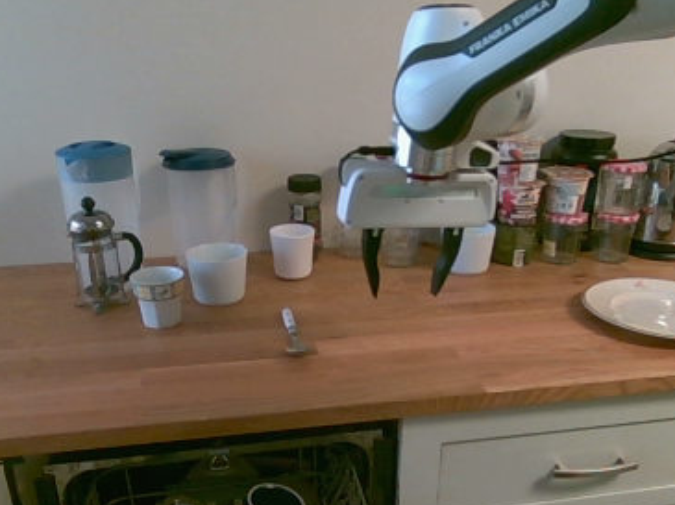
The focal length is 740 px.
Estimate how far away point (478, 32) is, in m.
0.66
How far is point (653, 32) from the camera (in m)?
0.61
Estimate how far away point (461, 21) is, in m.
0.78
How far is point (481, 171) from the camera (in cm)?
89.2
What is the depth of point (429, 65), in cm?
69.9
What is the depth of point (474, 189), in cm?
91.4
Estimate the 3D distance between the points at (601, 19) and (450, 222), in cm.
35.4
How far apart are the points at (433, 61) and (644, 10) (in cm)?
18.6
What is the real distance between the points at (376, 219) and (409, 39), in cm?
20.3
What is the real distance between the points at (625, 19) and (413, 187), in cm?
33.4
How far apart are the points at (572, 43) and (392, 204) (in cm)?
31.3
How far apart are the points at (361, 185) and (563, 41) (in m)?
0.30
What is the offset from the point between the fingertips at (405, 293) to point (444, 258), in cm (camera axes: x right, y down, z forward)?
4.8, -4.4, -2.2
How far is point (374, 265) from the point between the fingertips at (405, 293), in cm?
7.0
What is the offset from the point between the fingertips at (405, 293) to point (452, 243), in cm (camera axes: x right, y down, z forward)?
5.6, -6.2, -3.0
